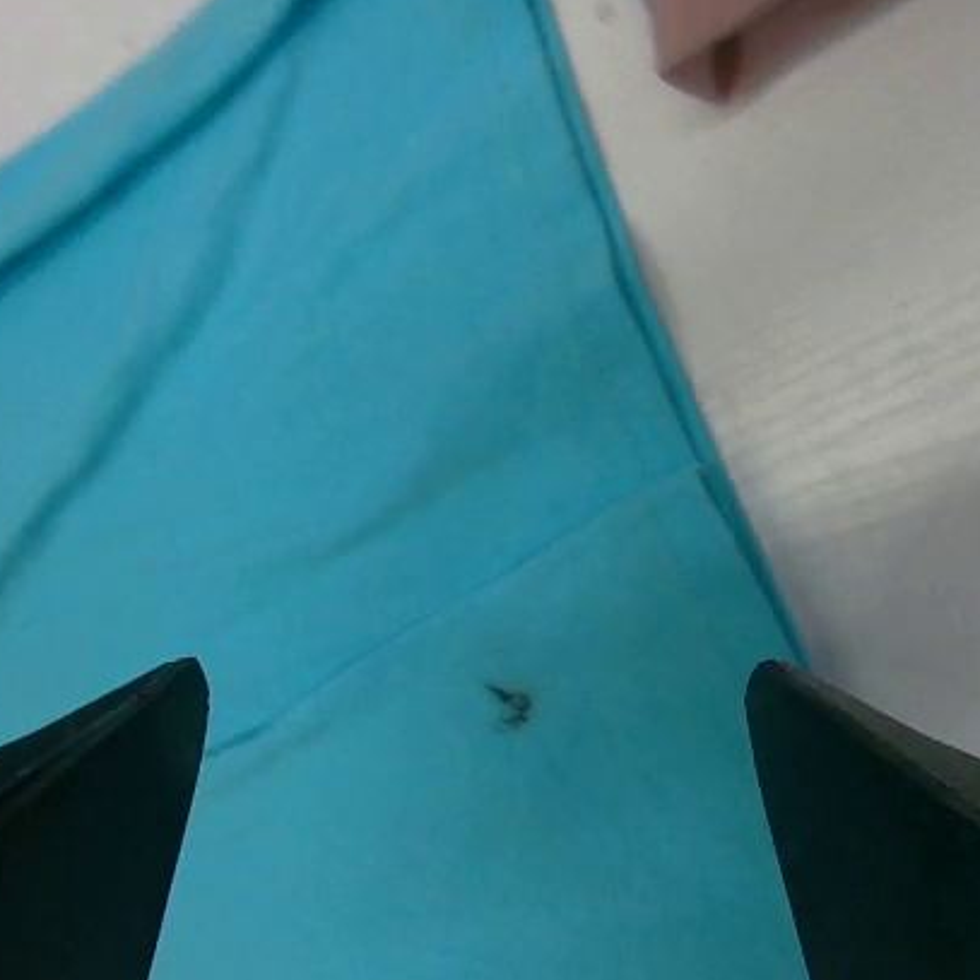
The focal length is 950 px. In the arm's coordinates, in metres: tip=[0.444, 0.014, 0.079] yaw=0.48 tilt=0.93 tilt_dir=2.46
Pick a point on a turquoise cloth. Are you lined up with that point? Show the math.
Turquoise cloth: pixel (275, 381)
Spot straight below the gripper: (624, 637)
Offset right in the image ≈ -0.094 m
Offset up in the image ≈ 0.061 m
Image right, in the arm's axes = (cos(yaw), sin(yaw)) = (cos(0.48), sin(0.48)) = (0.887, 0.462)
Image up, in the arm's axes = (-sin(yaw), cos(yaw)) = (-0.462, 0.887)
Move = offset right × image right + offset up × image up = -0.094 × (0.887, 0.462) + 0.061 × (-0.462, 0.887) = (-0.112, 0.011) m
New position = tip + move = (0.444, 0.014) + (-0.112, 0.011) = (0.332, 0.025) m
Length of the move = √((-0.112)² + 0.011²) = 0.113 m
Lined up (within 0.02 m)? 0.113 ≥ 0.02, so no
